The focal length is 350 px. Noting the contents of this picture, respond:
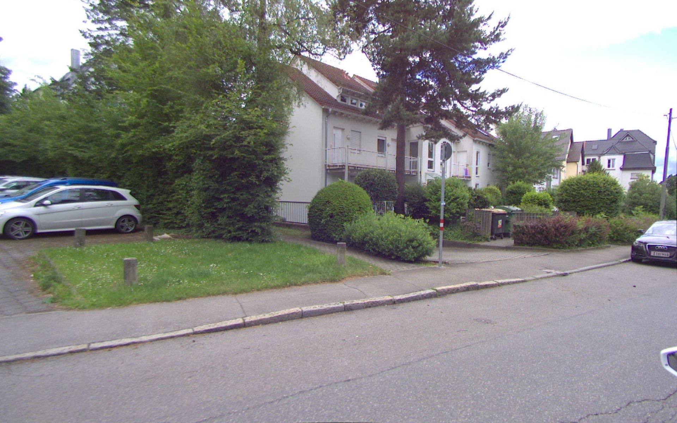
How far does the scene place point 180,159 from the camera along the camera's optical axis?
11.1 metres

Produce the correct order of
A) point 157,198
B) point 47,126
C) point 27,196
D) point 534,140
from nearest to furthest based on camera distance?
point 27,196 < point 157,198 < point 47,126 < point 534,140

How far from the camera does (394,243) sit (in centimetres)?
910

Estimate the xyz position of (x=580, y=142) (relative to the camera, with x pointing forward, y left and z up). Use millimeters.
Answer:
(73036, -50464, 14367)

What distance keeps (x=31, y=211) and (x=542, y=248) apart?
16747 millimetres

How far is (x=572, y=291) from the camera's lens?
23.0 feet

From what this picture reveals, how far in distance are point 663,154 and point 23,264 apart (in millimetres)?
28659

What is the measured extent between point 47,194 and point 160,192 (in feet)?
11.1

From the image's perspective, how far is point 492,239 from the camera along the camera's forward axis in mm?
14806

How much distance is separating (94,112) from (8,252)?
8.03 meters

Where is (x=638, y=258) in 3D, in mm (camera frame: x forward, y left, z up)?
(12203, -10439, -1486)

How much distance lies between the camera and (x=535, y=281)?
7935 millimetres

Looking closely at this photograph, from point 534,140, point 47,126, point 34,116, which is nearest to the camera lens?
point 47,126

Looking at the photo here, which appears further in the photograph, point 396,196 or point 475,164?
point 475,164

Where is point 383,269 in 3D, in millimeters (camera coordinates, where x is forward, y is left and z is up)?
(7768, -950, -1187)

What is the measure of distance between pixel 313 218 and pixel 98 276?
6.02 metres

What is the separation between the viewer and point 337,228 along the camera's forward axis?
10.7 metres

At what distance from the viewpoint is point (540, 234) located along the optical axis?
1304cm

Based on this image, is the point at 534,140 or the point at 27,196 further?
the point at 534,140

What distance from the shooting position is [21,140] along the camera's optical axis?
21.3m

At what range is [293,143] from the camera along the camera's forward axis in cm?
2192

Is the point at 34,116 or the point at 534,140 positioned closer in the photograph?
the point at 34,116

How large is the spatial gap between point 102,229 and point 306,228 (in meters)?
7.12
